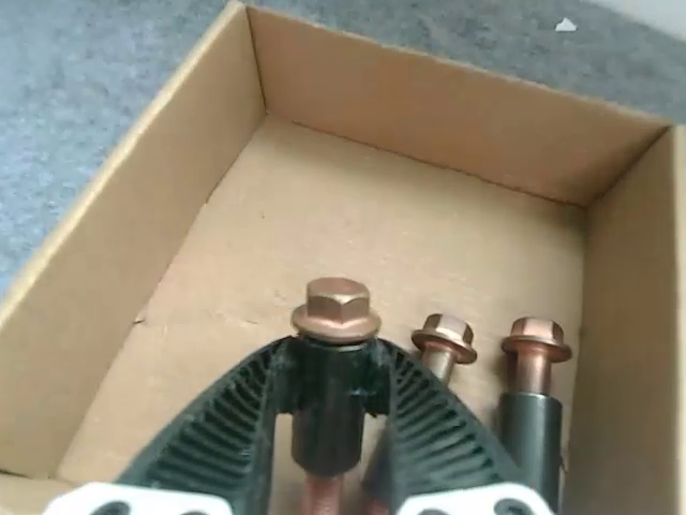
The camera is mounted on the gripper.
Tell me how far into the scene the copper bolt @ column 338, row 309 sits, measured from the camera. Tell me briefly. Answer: Around 0.105 metres.
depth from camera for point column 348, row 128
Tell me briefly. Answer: The depth is 0.196 metres.
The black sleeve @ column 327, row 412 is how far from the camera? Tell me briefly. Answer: The depth is 0.109 metres.
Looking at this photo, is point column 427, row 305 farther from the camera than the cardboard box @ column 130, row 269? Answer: yes
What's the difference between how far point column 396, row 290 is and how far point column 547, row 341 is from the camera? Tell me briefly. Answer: Point column 396, row 290 is 0.027 metres farther back.
